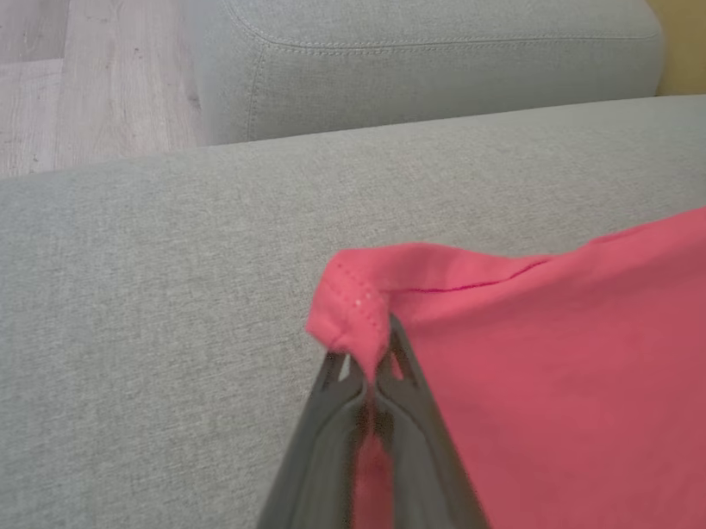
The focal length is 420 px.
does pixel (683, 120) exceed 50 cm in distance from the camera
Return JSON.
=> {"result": false}
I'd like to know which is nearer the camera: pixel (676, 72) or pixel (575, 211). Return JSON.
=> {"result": "pixel (575, 211)"}
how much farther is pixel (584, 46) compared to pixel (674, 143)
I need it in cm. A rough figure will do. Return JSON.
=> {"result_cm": 18}
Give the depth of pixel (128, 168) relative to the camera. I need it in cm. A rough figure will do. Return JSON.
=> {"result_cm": 24}
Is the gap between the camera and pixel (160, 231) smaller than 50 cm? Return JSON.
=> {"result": true}
